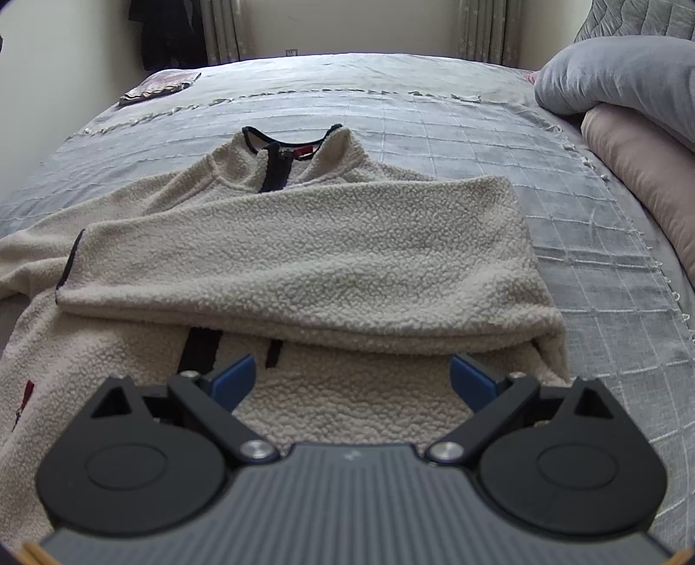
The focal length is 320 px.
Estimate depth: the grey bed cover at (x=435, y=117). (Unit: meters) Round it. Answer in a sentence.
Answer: Measured from the camera, the grey bed cover at (x=435, y=117) is 0.56m away.
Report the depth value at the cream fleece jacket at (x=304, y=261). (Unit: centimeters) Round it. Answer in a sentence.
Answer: The cream fleece jacket at (x=304, y=261) has a depth from the camera of 26cm.
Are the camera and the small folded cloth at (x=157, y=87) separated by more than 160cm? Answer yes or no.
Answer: No
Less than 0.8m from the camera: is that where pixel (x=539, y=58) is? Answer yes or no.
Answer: No
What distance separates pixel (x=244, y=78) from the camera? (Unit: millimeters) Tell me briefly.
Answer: From the viewpoint of this photo, pixel (x=244, y=78) is 894mm away.
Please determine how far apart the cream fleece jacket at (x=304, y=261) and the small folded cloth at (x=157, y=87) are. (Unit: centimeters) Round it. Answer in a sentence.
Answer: The vector from the cream fleece jacket at (x=304, y=261) to the small folded cloth at (x=157, y=87) has a length of 122cm.
